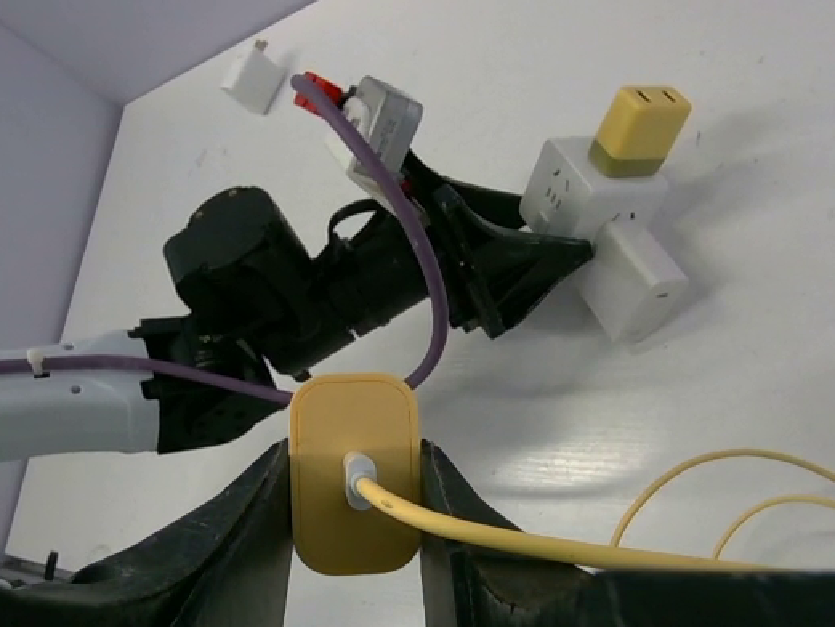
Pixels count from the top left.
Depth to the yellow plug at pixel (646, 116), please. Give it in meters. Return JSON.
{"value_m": 0.353}
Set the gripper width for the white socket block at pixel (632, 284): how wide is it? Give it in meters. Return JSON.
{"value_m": 0.057}
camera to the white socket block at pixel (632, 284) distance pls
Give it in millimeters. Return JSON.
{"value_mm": 375}
